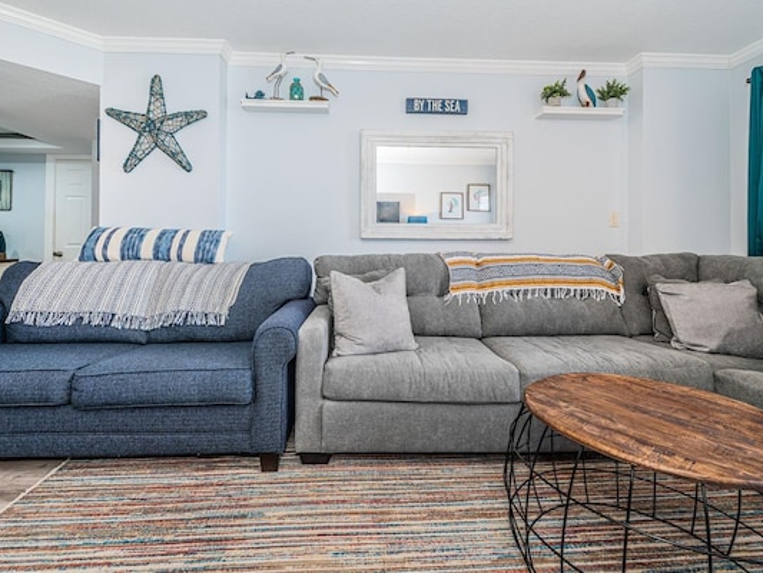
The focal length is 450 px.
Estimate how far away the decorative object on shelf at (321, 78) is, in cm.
313.3
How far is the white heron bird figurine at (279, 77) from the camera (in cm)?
313.2
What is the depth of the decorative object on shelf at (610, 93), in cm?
324.2
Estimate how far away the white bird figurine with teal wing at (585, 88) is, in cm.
322.7
